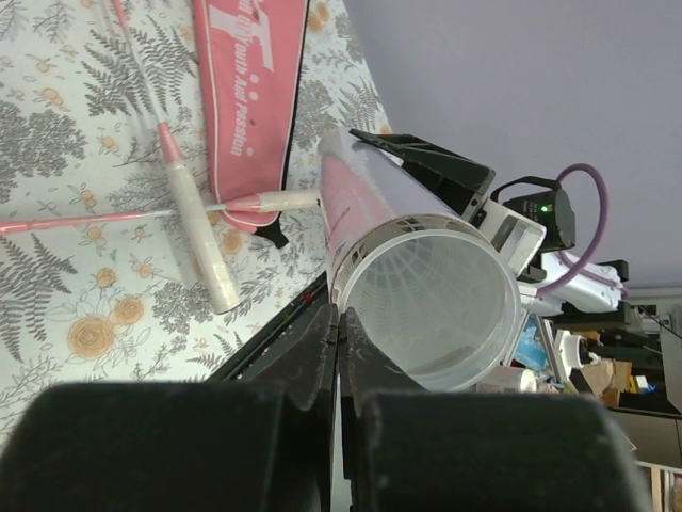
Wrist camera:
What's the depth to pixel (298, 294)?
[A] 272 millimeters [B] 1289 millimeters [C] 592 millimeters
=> C
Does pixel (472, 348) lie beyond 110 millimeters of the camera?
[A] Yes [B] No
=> A
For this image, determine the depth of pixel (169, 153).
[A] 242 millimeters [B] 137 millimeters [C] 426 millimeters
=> C
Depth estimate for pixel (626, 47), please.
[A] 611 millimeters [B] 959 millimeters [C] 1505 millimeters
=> A
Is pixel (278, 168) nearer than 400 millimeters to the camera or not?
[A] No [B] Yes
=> A
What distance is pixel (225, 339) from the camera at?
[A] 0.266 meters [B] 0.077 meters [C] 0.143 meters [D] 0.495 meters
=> D
